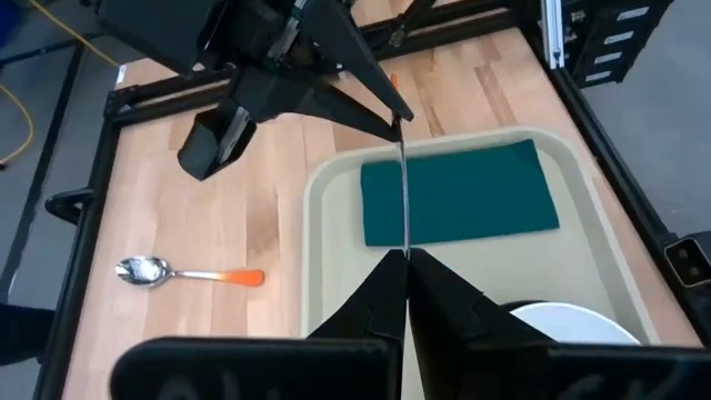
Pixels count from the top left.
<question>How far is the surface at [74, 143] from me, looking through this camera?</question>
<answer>The surface at [74, 143] sits about 2130 millimeters away.</answer>
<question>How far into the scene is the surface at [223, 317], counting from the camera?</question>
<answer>The depth is 454 millimeters.</answer>
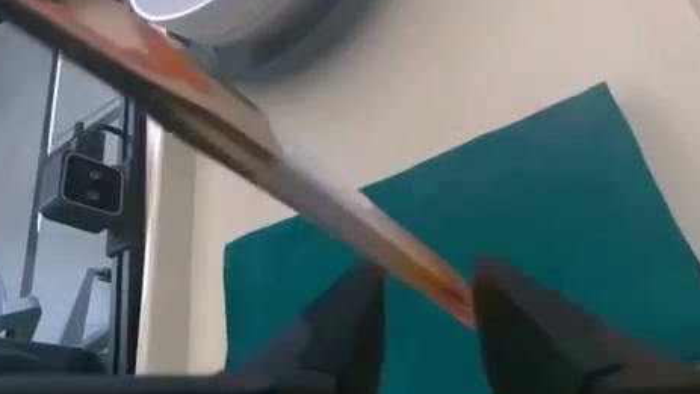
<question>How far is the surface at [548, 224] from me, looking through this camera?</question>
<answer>The surface at [548, 224] sits about 206 millimeters away.</answer>
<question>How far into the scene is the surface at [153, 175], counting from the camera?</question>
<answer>The depth is 350 millimeters.</answer>
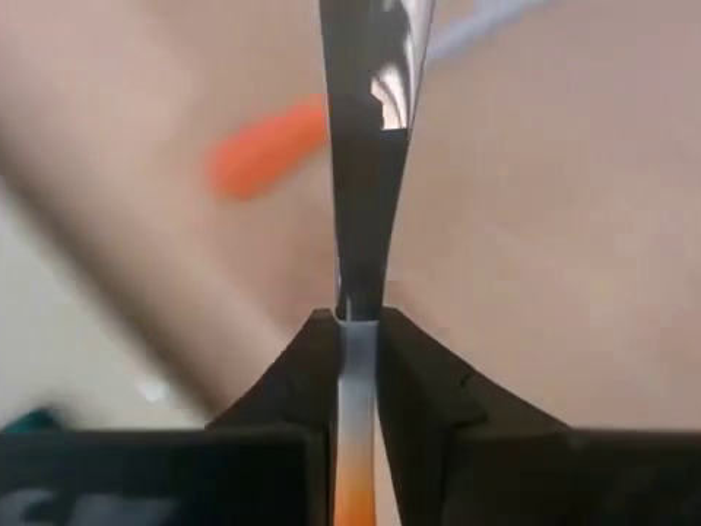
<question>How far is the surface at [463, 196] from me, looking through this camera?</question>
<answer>The surface at [463, 196] sits about 160 millimeters away.</answer>
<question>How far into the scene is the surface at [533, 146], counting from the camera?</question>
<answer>The depth is 153 millimeters.</answer>
